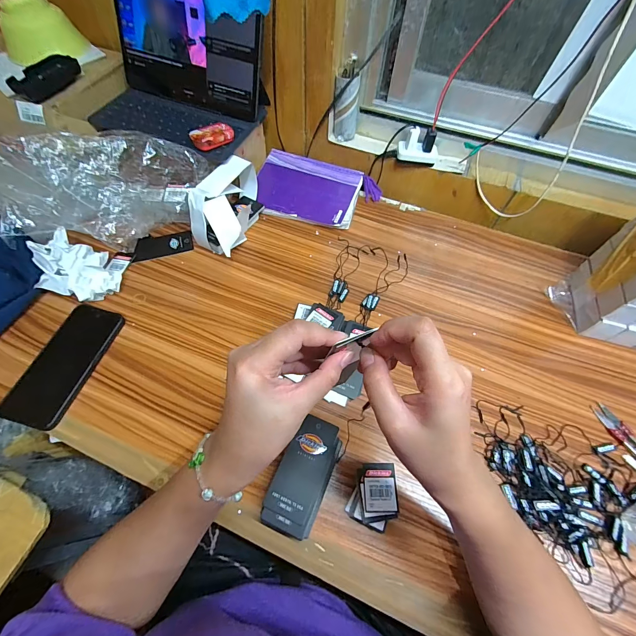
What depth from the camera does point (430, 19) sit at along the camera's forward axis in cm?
47.9

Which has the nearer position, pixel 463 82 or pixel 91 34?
pixel 463 82

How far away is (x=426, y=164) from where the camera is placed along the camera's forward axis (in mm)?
567

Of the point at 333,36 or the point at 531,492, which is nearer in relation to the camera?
the point at 531,492

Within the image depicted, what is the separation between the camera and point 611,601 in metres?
0.322

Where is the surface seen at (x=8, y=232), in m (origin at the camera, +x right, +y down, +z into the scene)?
(-0.437, -0.120, 0.432)

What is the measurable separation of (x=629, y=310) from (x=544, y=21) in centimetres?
42.6

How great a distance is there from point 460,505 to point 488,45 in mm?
652

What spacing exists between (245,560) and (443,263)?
538 millimetres

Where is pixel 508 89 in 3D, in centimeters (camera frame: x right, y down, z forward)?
(31.8, -38.2, 51.2)

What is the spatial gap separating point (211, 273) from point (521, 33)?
0.601 m

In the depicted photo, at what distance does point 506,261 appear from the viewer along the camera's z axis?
1.829 ft

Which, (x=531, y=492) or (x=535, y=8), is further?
(x=535, y=8)

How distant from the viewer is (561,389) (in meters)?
0.440

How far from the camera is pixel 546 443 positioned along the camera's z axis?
40.0cm

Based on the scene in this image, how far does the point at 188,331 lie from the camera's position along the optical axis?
18.28 inches

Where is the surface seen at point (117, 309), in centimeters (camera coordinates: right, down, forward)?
(-31.4, -1.4, 48.0)

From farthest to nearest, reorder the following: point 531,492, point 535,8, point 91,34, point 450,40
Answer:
1. point 91,34
2. point 450,40
3. point 535,8
4. point 531,492

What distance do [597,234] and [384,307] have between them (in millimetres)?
408

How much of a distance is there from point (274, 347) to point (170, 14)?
0.637 m

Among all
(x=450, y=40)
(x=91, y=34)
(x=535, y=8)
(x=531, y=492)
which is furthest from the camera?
(x=91, y=34)

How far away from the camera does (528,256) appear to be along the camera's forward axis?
0.562 metres

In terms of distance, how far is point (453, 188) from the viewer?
22.78 inches
